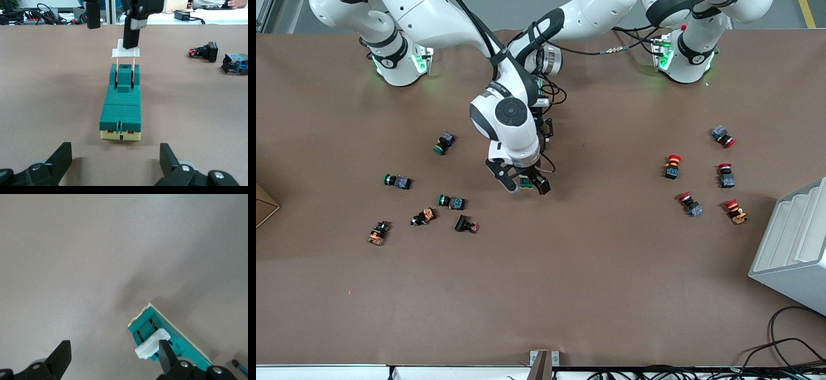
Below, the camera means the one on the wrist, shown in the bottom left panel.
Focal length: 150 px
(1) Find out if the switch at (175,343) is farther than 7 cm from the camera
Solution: Yes.
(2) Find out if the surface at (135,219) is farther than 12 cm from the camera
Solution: Yes.
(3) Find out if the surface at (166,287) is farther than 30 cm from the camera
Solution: No.
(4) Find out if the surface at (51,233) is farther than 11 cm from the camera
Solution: Yes.
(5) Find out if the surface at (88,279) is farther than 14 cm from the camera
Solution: Yes.
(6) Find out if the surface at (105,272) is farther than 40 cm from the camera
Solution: No.
